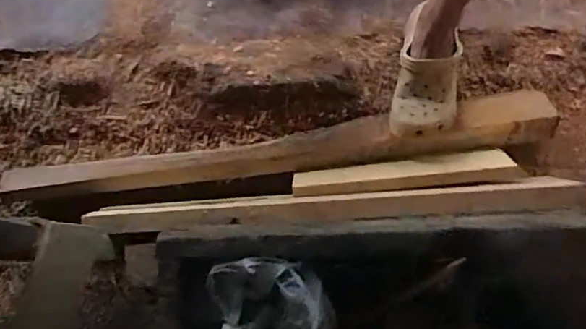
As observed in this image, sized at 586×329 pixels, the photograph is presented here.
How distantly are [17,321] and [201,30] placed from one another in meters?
0.592

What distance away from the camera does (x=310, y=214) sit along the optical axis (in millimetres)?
905

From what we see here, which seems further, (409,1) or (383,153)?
(409,1)

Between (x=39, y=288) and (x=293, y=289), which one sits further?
(x=39, y=288)

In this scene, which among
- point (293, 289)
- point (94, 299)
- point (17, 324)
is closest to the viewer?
point (293, 289)

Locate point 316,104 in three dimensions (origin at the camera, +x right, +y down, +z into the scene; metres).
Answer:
(0.046, -0.115, 1.024)

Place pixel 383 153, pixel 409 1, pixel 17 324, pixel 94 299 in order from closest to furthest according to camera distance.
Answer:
pixel 17 324, pixel 94 299, pixel 383 153, pixel 409 1

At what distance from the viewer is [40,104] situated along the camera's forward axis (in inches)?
42.05

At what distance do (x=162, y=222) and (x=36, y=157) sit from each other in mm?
332

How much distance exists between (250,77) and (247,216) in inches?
10.86

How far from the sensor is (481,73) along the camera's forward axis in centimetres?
105.4

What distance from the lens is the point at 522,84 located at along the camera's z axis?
103.1cm

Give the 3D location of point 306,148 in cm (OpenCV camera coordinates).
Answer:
(2.4, -2.9, 99.1)

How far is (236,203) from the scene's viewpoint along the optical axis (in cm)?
93.4

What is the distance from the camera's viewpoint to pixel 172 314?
90.7 cm

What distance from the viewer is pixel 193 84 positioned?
1.056 m

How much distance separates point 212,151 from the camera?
1.046 meters

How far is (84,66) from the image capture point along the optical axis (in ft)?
3.444

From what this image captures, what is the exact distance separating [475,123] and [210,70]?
20.52 inches

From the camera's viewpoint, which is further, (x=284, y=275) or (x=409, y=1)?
(x=409, y=1)

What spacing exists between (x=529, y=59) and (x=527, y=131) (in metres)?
0.148

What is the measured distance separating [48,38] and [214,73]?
33.7 cm

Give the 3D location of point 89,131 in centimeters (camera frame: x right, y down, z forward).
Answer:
(-40.9, -6.5, 107.4)
